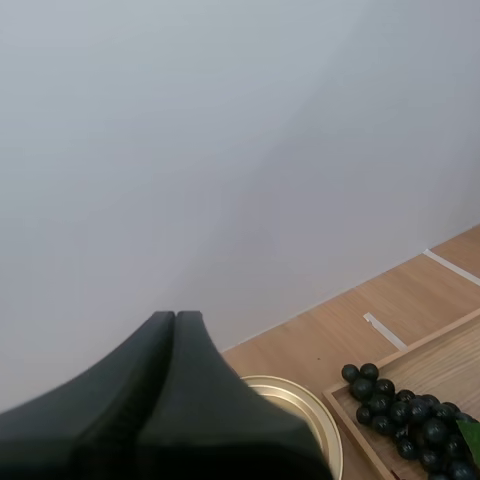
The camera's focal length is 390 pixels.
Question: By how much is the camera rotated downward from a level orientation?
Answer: 32 degrees

